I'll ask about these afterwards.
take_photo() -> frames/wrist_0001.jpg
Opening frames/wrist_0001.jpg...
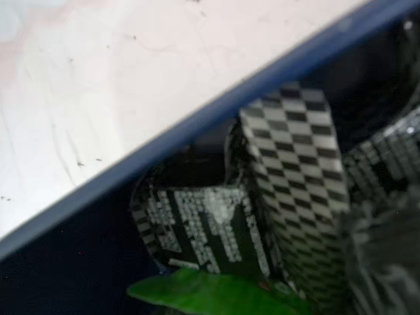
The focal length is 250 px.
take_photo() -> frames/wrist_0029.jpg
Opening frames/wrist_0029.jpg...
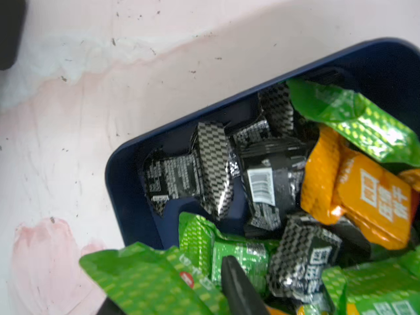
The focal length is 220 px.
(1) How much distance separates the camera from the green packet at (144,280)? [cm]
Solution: 7.6 cm
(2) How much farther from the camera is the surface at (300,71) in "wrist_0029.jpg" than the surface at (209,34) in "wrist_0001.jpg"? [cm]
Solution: 3.5 cm
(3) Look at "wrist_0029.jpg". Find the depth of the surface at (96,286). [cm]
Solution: 20.8 cm
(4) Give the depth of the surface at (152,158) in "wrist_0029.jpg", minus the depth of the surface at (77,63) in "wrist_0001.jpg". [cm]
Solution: 5.5 cm
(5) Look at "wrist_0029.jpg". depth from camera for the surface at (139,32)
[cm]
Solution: 17.9 cm
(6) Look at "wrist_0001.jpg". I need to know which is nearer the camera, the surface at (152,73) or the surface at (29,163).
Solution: the surface at (152,73)
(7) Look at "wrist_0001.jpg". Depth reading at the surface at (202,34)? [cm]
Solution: 8.9 cm
